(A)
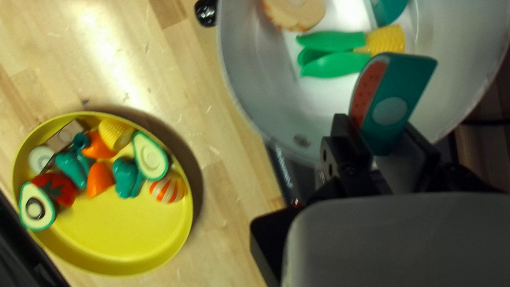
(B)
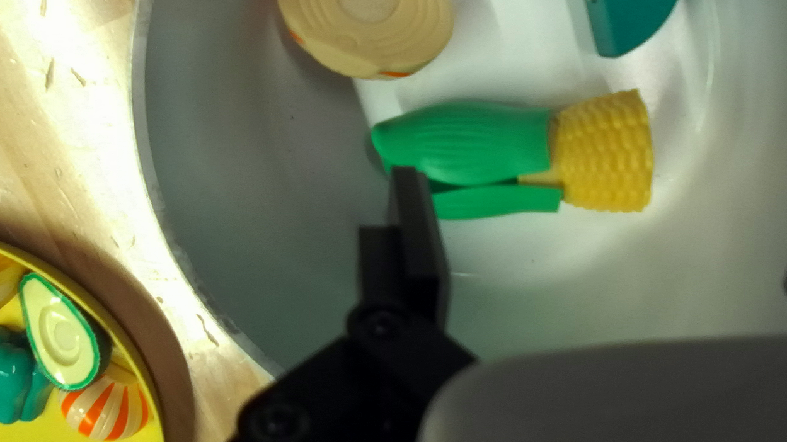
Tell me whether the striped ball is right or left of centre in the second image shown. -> Left.
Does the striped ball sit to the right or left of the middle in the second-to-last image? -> Left.
